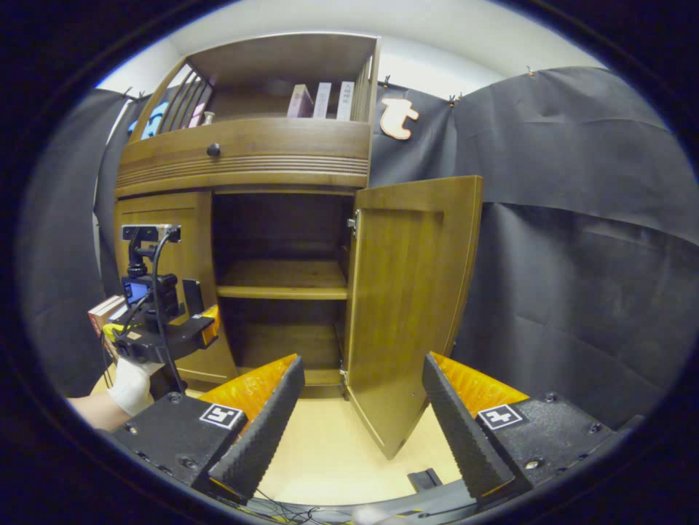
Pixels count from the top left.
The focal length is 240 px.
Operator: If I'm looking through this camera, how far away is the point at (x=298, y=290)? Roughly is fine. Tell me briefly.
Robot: The distance between the lens and the point at (x=298, y=290) is 46 cm.
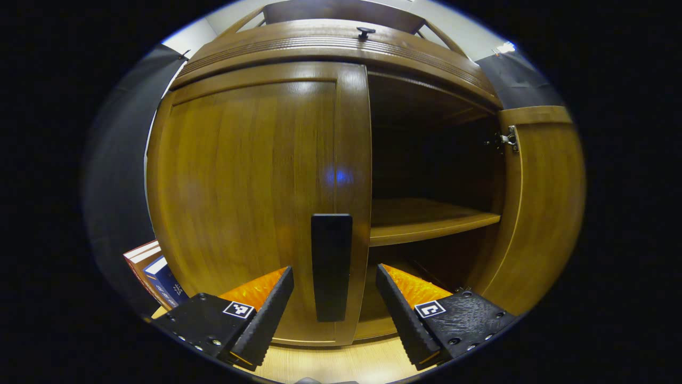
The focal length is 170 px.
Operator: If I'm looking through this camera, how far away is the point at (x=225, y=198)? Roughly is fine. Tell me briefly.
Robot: The distance between the lens and the point at (x=225, y=198) is 13 cm.
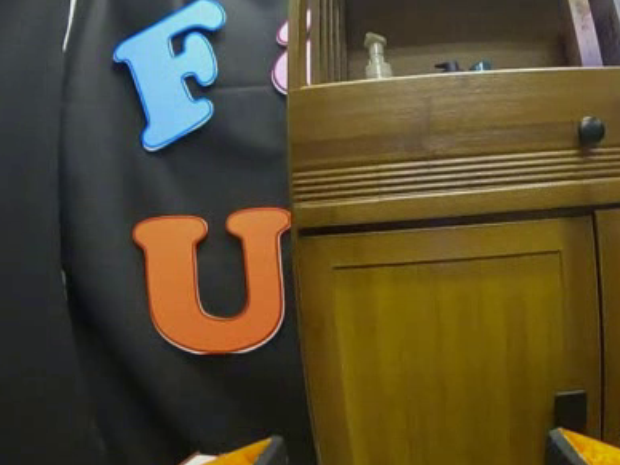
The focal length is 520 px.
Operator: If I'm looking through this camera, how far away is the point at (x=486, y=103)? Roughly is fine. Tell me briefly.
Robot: The distance between the lens and the point at (x=486, y=103) is 42 cm.
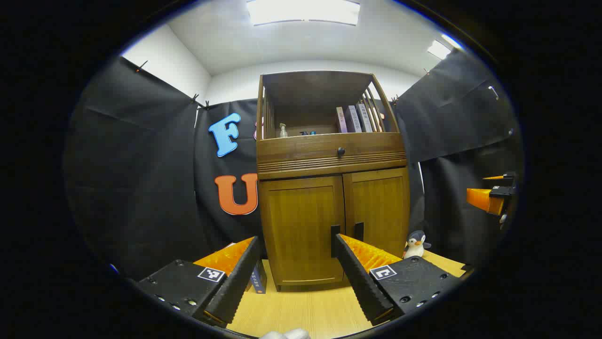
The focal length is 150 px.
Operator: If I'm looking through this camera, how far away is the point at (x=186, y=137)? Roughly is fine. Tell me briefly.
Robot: The distance between the lens and the point at (x=186, y=137) is 79 cm.
